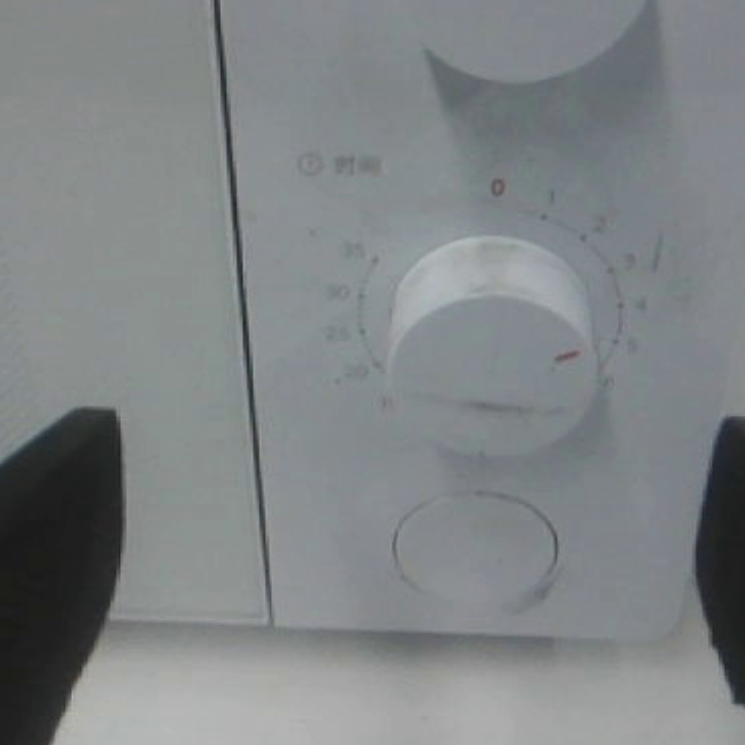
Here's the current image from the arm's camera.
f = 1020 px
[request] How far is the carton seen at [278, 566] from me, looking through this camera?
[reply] can't see any carton
[request] Find the true width of the round button seen at [476, 545].
[reply] 4 cm
